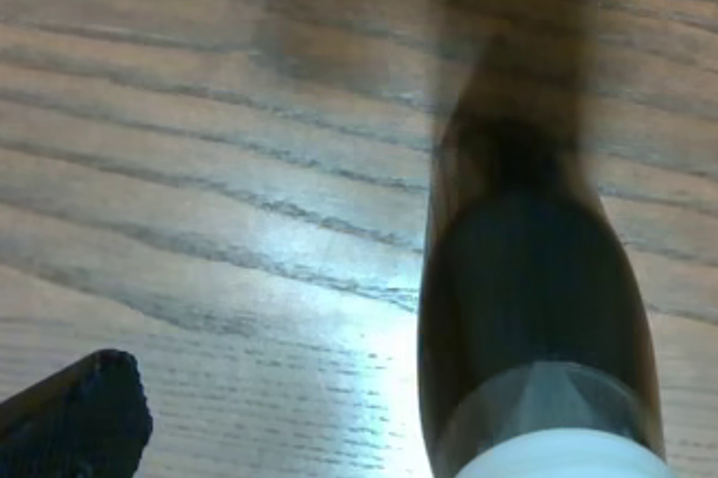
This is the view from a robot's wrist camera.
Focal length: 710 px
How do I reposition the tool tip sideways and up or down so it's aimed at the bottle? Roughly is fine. Right 1 cm, then up 1 cm
